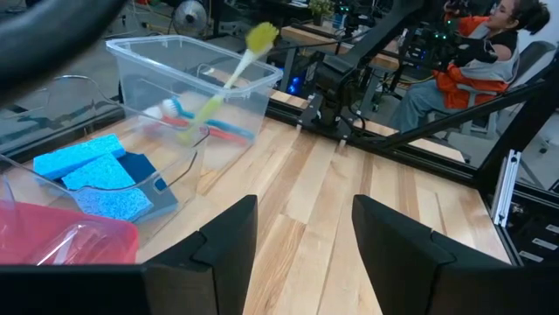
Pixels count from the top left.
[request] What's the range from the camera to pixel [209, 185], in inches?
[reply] 17.4 inches
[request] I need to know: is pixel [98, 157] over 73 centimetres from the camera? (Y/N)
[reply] N
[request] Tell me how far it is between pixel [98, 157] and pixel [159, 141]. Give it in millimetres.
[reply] 139 millimetres
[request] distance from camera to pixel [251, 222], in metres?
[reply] 0.089 metres
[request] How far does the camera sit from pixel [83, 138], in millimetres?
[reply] 461 millimetres
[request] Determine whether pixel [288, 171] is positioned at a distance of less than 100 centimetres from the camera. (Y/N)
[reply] Y
